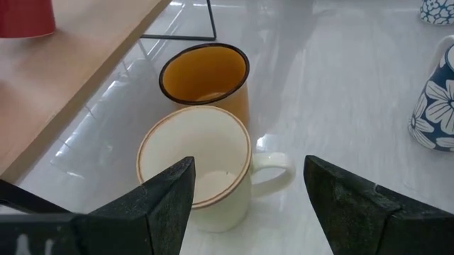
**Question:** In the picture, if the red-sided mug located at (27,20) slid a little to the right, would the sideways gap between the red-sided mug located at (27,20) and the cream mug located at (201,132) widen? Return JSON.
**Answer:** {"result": "no"}

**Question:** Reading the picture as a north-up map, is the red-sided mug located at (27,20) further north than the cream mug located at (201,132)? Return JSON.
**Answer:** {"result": "yes"}

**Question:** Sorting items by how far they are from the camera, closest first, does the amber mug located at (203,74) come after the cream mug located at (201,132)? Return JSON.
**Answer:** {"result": "yes"}

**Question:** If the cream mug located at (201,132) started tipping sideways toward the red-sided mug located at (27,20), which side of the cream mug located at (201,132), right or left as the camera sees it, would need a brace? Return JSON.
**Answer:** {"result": "left"}

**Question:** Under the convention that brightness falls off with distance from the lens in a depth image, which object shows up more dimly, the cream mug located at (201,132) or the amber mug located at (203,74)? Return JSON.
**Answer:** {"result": "the amber mug"}

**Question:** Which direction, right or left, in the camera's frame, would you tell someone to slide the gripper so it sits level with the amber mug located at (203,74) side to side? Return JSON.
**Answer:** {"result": "left"}

